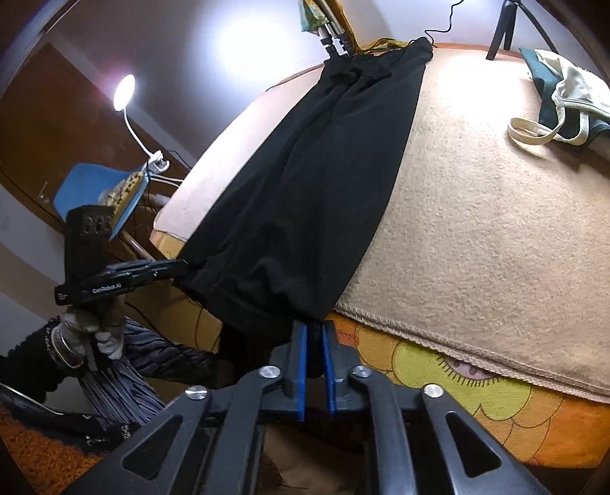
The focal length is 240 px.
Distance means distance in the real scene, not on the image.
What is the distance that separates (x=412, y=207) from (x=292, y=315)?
10.3 cm

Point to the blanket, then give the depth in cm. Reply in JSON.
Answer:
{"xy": [476, 209], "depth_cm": 11.4}

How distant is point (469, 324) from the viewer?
0.093 m

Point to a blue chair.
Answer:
[95,187]

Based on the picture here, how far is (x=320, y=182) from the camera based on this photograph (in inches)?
6.51

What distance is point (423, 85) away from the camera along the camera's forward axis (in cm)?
19.2

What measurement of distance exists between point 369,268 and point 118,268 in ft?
0.579

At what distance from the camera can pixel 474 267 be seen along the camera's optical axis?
0.338 ft

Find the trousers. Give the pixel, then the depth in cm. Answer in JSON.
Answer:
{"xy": [305, 190], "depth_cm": 16.9}

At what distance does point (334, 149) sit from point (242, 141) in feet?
0.930

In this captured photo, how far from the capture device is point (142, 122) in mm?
1042

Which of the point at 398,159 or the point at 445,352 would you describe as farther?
the point at 398,159

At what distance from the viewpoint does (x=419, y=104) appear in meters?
0.180

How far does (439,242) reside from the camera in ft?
0.395

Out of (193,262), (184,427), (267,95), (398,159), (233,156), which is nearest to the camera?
(184,427)

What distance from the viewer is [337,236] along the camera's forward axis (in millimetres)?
146

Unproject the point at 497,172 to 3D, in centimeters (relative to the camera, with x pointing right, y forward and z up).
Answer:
(13.3, 11.3, 6.2)

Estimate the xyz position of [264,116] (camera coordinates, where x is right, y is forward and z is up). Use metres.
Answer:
(-0.079, 0.393, 0.285)

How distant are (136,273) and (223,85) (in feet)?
3.054

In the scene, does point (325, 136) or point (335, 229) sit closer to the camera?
point (335, 229)
